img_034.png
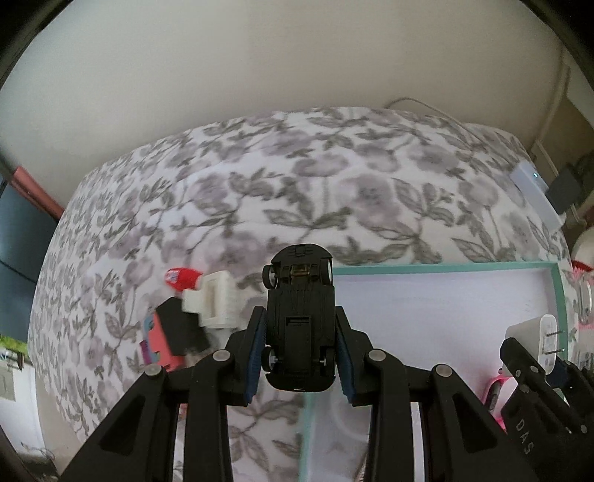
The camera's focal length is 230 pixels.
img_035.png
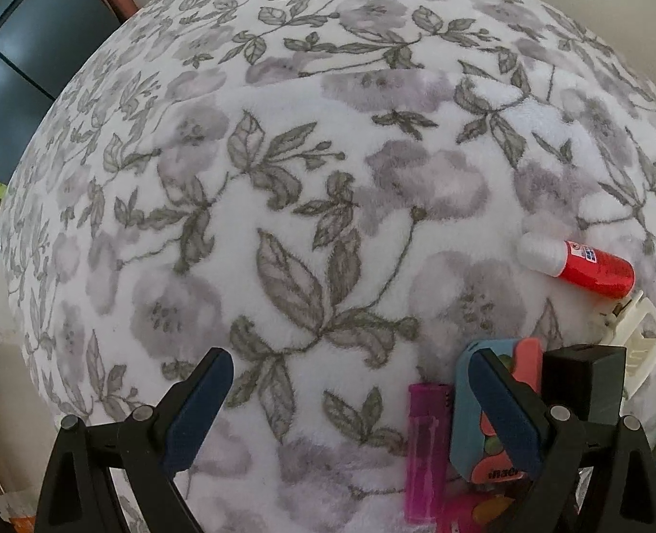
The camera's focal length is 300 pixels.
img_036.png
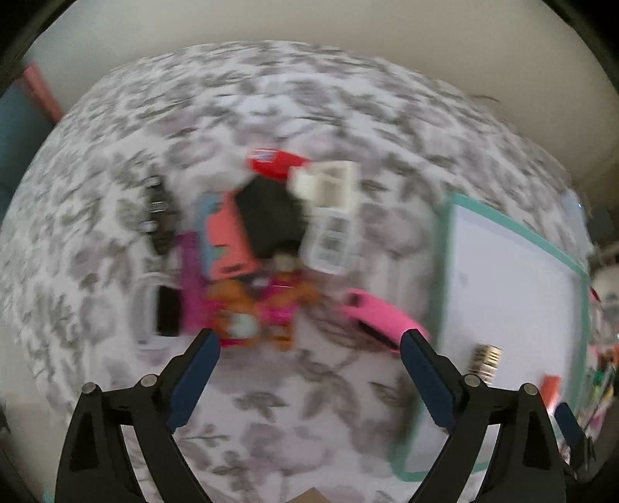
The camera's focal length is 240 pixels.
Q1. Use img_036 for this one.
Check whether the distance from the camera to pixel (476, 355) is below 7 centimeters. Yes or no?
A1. no

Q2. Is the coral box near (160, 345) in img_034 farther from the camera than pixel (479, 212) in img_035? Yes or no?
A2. yes

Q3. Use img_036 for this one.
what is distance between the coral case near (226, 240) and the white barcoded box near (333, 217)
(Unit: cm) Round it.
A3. about 8 centimeters

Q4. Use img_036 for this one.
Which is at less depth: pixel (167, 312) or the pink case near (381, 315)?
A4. the pink case near (381, 315)

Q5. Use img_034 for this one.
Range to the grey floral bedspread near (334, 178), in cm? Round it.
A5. about 26 centimeters

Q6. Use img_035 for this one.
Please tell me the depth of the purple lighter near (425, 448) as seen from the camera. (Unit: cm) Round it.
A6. about 11 centimeters

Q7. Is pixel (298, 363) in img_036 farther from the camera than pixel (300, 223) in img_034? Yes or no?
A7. no

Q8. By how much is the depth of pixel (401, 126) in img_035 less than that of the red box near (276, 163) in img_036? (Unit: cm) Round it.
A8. 3 centimeters

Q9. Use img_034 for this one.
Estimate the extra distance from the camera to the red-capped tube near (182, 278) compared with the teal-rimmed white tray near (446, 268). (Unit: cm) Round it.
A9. about 6 centimeters

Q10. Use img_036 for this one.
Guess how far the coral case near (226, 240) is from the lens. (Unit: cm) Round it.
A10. about 16 centimeters

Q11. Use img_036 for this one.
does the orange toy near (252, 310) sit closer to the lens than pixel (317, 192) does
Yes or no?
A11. yes

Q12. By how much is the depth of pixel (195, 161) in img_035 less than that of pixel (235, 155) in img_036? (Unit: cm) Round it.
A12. 3 centimeters

